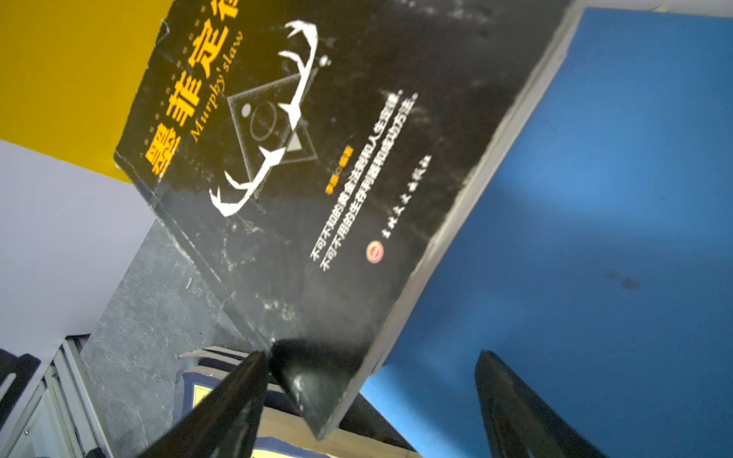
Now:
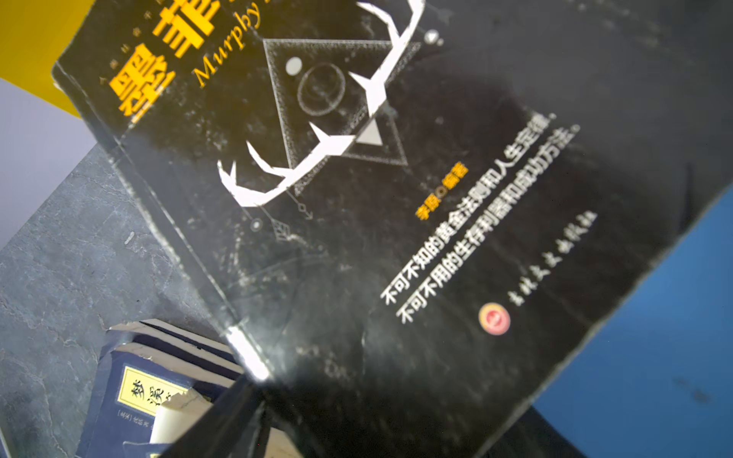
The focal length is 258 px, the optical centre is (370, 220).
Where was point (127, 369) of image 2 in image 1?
[196, 387]
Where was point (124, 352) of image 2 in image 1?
[192, 372]
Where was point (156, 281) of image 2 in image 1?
[212, 314]
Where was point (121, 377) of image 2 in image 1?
[192, 395]
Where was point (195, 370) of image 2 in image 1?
hidden
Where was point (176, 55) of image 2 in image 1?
[180, 125]
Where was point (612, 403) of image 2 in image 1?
[551, 308]
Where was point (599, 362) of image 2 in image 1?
[536, 275]
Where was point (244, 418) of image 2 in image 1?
moved
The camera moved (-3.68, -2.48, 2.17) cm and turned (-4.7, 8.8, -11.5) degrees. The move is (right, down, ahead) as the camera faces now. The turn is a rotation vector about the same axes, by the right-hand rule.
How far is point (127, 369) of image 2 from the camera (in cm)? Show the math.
In image 1: (196, 387)
Lens distortion: small, but non-square pixels can throw off triangulation
Depth by eye ~ 23.6 cm
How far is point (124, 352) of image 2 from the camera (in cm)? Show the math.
In image 1: (192, 372)
Lens distortion: small, but non-square pixels can throw off triangulation
Depth by eye ~ 23.6 cm
